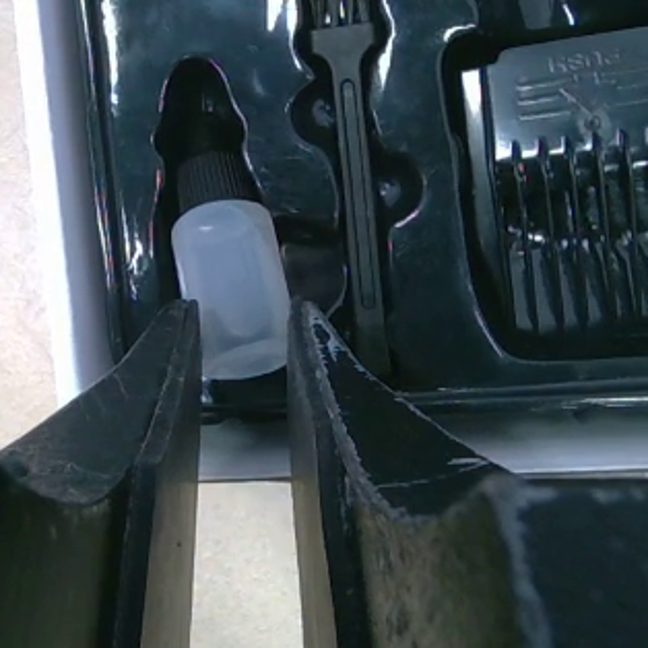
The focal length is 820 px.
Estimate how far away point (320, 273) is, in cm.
15.6
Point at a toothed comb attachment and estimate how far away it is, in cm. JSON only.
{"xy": [609, 199], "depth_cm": 14.8}
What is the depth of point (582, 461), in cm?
14.1
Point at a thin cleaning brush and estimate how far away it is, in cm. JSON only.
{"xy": [341, 108], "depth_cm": 15.5}
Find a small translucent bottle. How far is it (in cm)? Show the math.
Pixel: (221, 273)
Opposite edges: (198, 119), (253, 376)
Size in the image = sqrt((253 - 198)^2 + (376 - 119)^2) = 263 px
Real size ≈ 5.1 cm
Distance from the camera = focal length * real size / size in the image = 820 * 5.1 / 263 = 15.9 cm
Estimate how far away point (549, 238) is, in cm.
14.9
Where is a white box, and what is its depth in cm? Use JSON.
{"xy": [36, 23], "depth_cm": 16.0}
